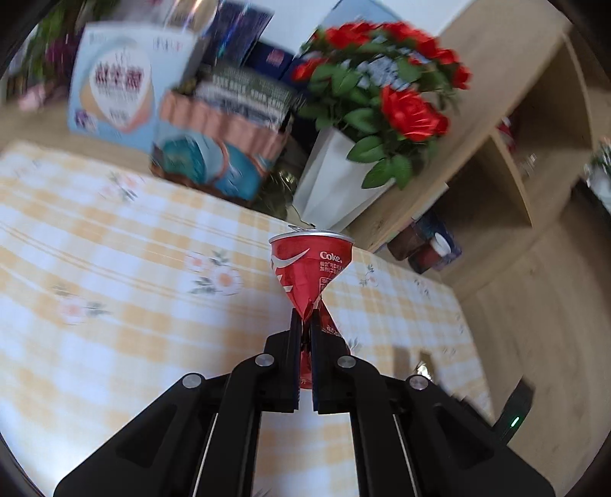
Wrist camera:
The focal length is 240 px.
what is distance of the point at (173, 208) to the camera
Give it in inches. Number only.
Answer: 10.9
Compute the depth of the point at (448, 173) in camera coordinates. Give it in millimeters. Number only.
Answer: 325
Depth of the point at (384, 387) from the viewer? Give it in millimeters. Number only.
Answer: 62
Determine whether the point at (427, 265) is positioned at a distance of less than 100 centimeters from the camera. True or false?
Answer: True.
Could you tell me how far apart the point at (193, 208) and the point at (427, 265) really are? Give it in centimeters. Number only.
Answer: 58.5
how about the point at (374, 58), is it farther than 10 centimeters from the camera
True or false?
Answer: True.
